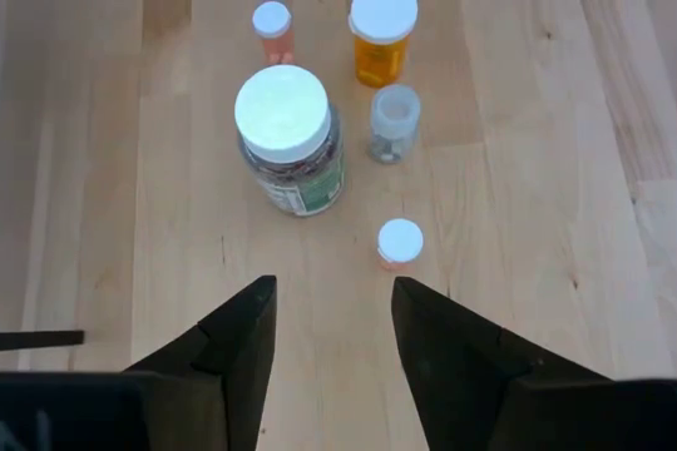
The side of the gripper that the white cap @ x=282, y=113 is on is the left.
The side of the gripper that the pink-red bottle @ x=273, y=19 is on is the left.
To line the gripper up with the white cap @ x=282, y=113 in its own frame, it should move 1.9cm left and 4.0cm up.
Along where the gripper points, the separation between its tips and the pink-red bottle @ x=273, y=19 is 22.3cm.
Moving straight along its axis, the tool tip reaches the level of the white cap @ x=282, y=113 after 12.1cm.
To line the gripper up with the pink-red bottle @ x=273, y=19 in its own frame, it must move 9.8cm up.
